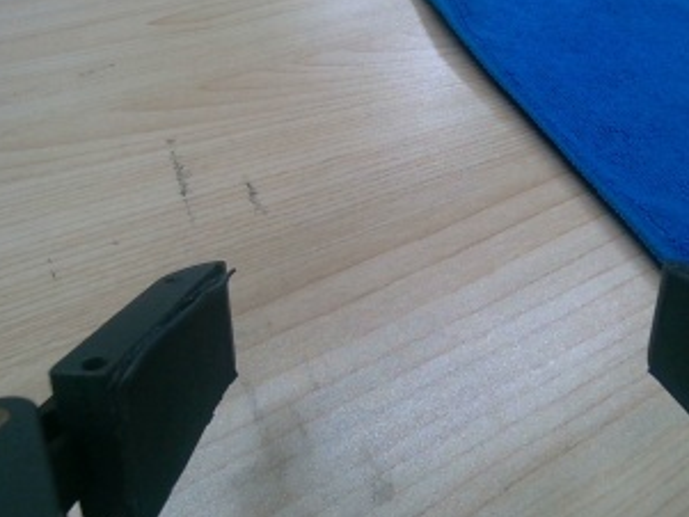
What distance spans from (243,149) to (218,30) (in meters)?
0.08

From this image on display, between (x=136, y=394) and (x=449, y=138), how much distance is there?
14.9cm

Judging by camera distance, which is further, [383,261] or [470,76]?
[470,76]

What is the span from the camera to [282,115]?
0.636ft

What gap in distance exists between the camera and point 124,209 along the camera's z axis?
170 millimetres

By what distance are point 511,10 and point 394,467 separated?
0.687ft

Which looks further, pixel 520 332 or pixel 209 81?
pixel 209 81

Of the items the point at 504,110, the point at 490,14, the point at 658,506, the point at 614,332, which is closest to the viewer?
the point at 658,506

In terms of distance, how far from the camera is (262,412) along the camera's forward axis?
0.13 m

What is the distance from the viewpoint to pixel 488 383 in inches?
5.16

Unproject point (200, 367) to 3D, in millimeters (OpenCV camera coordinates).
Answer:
(-24, 18, 85)

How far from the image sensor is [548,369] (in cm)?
13.2

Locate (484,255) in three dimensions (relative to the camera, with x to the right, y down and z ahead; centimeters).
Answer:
(4.4, -0.1, 15.4)

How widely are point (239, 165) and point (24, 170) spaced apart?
7.4cm

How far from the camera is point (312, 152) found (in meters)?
0.18

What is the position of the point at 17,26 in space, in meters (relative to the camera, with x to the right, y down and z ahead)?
(-0.144, -0.103, 0.232)

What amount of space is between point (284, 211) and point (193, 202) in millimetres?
31

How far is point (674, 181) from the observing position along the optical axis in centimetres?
16.5

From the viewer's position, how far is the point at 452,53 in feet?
0.70

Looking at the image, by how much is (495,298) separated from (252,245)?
7.7 cm

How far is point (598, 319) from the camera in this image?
14.0 cm

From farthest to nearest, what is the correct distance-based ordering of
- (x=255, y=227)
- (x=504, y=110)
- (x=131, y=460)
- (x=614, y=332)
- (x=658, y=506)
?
(x=504, y=110), (x=255, y=227), (x=614, y=332), (x=658, y=506), (x=131, y=460)

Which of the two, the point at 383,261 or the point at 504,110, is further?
the point at 504,110
